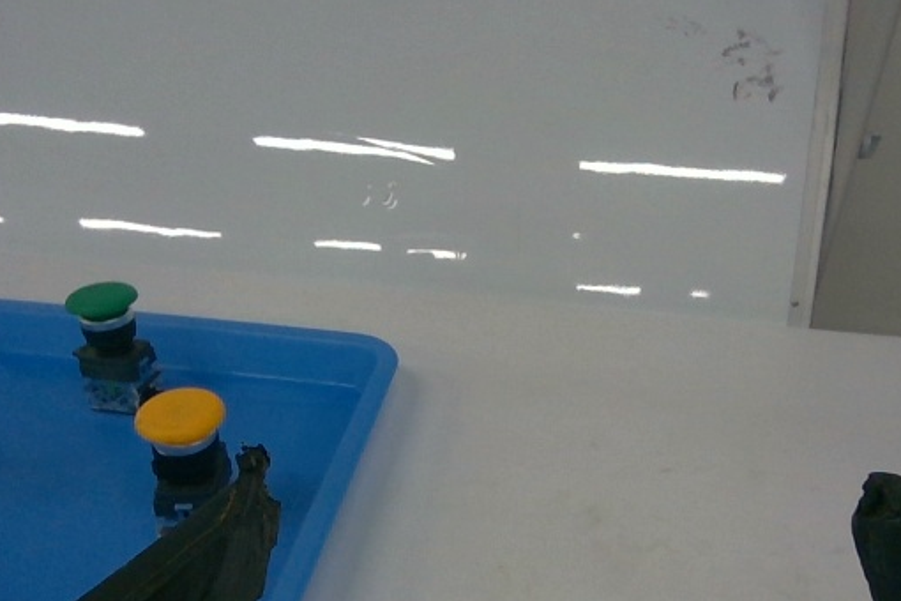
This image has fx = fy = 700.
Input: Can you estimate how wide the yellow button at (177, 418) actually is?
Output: 3.8 centimeters
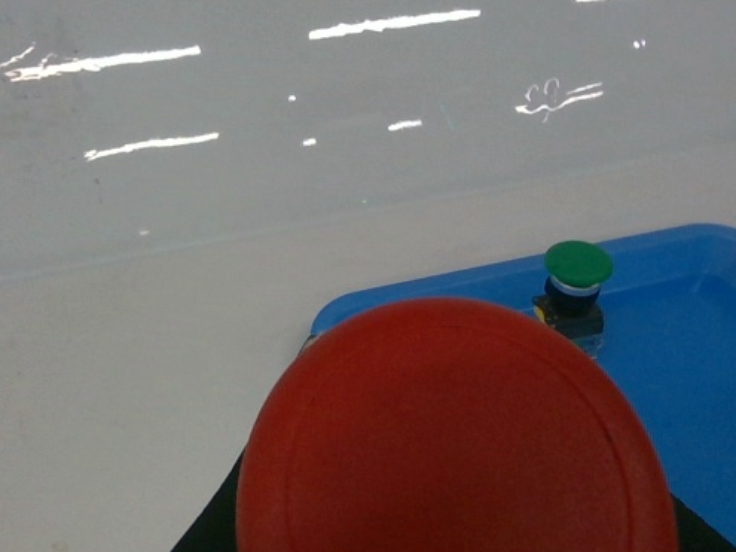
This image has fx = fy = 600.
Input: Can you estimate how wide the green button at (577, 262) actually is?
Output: 3.8 centimeters
